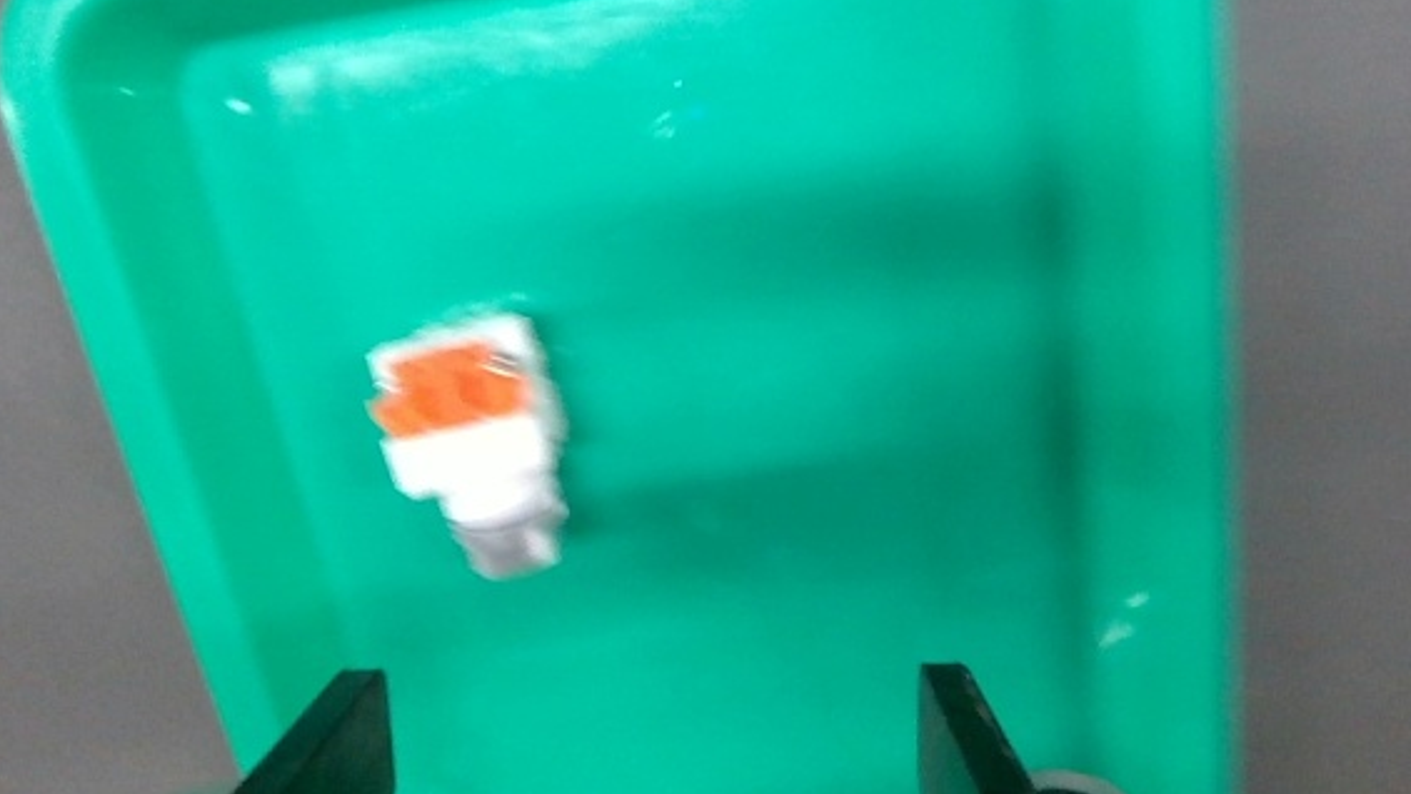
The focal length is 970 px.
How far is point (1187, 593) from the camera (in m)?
0.246
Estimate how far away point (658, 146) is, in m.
0.241
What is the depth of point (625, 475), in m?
0.266
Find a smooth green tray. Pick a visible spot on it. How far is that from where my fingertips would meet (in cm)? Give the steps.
Where the fingertips would meet: at (658, 736), depth ≈ 16.4 cm
Smooth green tray: at (815, 103), depth ≈ 23.8 cm
Forward = object depth - fingertip depth = 23.8 - 16.4 = 7.4 cm
Right of the fingertips ≈ 3.4 cm
Down from the fingertips ≈ -12.8 cm
Total distance = √(forward² + right² + down²) = √(7.4² + 3.4² + (-12.8)²) = 15.2 cm
